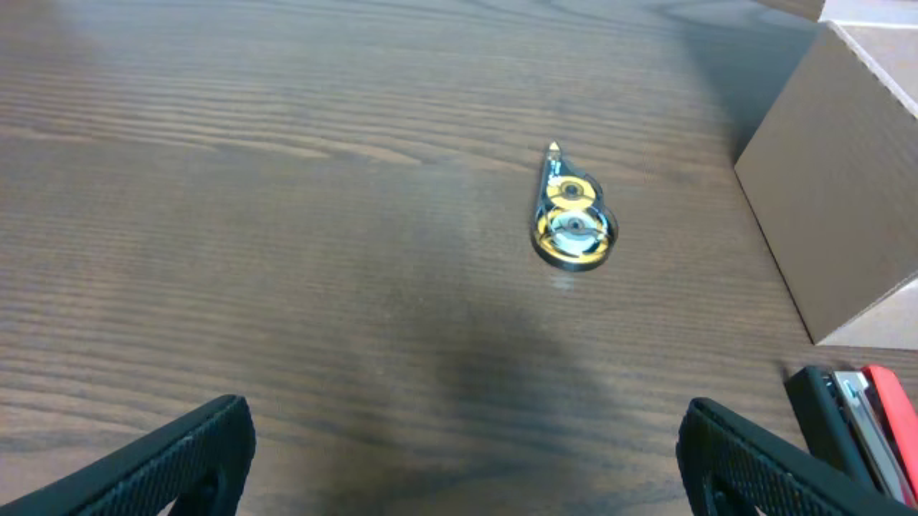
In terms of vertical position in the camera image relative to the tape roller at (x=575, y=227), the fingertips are further down.
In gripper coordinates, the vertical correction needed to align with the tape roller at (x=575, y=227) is 2.6 centimeters down.
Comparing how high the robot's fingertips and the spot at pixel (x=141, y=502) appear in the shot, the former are higher.
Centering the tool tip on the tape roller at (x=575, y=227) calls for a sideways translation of 6.3 centimeters to the right.
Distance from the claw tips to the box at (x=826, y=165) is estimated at 23.5 centimeters.
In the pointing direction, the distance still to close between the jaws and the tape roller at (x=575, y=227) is 16.9 centimeters.
